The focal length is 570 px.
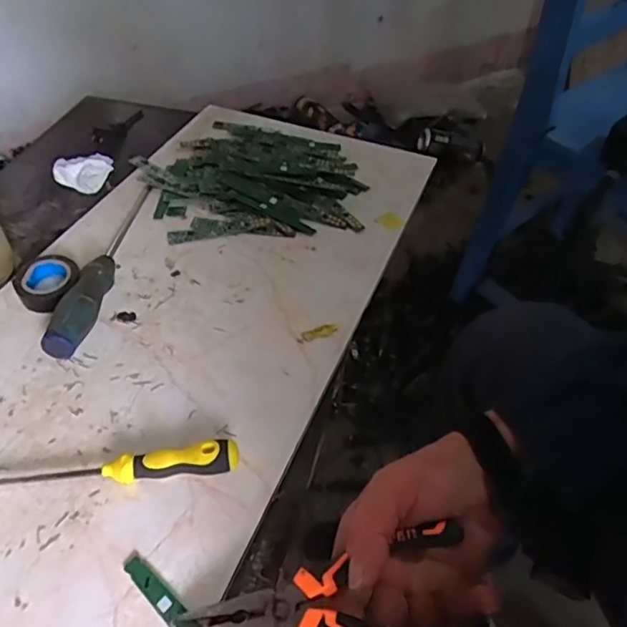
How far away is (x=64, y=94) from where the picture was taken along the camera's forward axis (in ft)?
4.040

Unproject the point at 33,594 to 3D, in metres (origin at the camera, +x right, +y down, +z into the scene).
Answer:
(-0.160, 0.160, 0.322)

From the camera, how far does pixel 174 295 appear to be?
49.5cm

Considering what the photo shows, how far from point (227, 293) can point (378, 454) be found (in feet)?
1.489

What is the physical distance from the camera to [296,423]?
1.348ft

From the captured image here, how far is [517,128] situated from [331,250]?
12.25 inches

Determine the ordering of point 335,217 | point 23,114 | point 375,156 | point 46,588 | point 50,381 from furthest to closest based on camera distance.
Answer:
1. point 23,114
2. point 375,156
3. point 335,217
4. point 50,381
5. point 46,588

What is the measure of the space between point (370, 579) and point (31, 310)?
35.0cm

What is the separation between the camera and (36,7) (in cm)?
112.4

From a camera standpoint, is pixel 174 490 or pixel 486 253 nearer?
pixel 174 490

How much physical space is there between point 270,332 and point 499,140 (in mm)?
951

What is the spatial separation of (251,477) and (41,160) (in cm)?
47.9

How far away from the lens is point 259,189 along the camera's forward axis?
0.575 metres

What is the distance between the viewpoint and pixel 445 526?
0.304 meters

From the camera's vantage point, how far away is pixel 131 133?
2.168 feet

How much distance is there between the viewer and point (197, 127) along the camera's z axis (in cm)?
66.3

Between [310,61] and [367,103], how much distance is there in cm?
20.7

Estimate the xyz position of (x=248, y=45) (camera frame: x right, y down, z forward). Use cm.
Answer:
(-14.8, -60.4, 127.4)

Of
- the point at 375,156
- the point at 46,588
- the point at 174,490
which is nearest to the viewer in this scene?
the point at 46,588

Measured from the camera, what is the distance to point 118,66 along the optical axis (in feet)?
4.072

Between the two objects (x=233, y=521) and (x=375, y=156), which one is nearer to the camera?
(x=233, y=521)

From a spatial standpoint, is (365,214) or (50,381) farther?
(365,214)

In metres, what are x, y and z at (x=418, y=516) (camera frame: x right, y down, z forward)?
(0.056, 0.108, 0.301)
